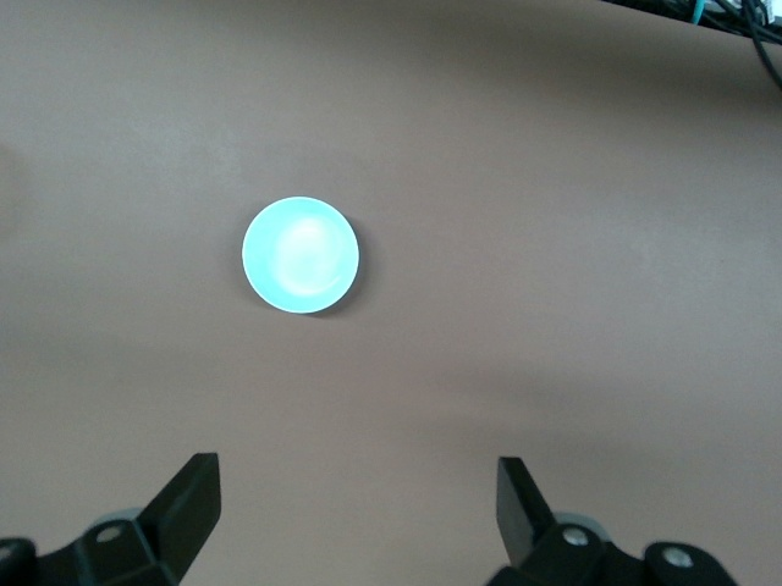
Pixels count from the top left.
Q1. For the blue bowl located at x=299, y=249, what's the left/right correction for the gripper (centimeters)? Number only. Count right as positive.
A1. -9.0

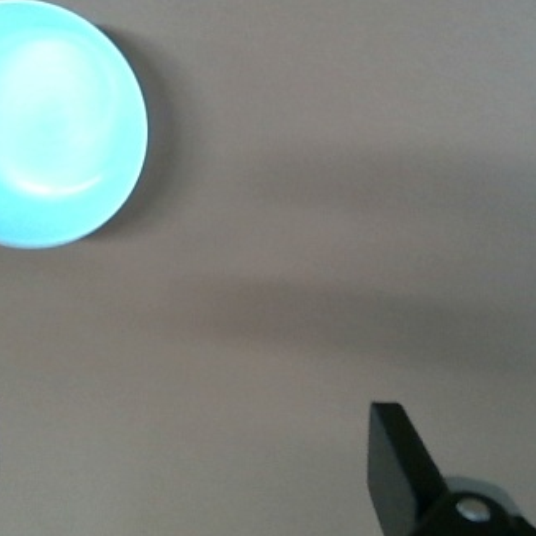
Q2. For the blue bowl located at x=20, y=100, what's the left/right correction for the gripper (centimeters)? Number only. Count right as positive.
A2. -10.0

